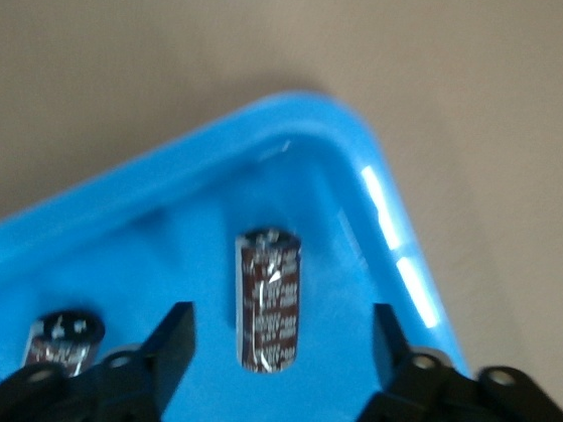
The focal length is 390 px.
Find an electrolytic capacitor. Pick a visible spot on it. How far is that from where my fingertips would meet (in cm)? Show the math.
Where the fingertips would meet: pixel (282, 332), depth ≈ 16.4 cm
Electrolytic capacitor: pixel (268, 299), depth ≈ 17.9 cm
Forward = object depth − fingertip depth = 17.9 − 16.4 = 1.5 cm
Right of the fingertips ≈ -0.8 cm
Down from the fingertips ≈ -1.0 cm
Distance = √(forward² + right² + down²) = √(1.5² + (-0.8)² + (-1.0)²) = 2.0 cm
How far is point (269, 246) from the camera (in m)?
0.177
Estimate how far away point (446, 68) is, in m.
0.184
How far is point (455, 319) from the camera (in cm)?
21.5
